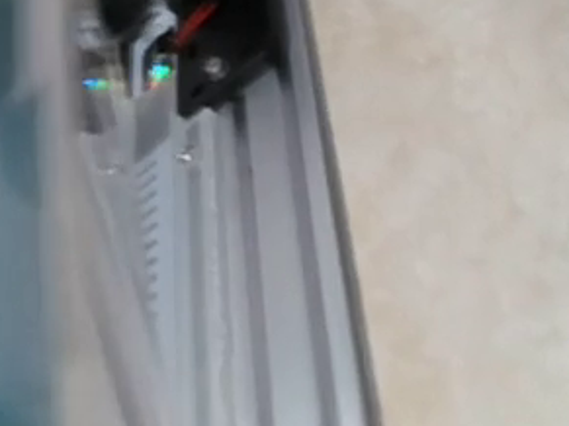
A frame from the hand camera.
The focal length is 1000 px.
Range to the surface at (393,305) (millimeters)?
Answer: 355 millimeters.
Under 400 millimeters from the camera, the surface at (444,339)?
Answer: Yes.
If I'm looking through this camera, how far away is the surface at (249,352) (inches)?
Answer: 15.5 inches.
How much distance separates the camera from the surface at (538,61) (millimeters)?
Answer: 357 millimeters.
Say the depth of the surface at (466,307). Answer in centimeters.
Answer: 33.1 centimeters.
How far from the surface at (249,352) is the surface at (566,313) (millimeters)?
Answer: 139 millimeters.
